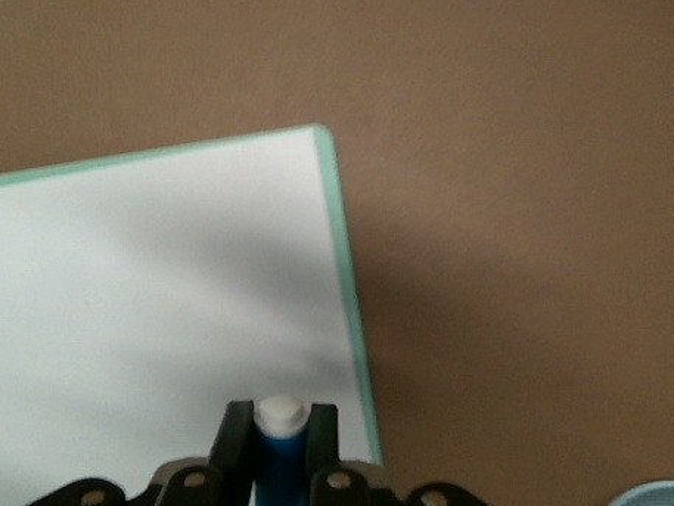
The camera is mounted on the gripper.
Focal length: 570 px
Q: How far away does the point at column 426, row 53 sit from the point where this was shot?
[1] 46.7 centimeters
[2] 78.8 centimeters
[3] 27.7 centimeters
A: 3
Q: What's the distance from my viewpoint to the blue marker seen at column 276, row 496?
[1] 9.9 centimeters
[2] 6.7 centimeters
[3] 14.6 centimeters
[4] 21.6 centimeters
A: 3
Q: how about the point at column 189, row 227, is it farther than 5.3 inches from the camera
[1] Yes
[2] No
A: 1
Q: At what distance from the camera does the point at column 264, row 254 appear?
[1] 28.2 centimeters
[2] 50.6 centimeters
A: 1
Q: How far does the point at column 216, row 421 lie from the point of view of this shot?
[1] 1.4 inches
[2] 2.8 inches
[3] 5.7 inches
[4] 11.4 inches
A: 4
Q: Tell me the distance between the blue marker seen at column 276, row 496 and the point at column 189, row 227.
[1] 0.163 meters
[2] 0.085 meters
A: 1
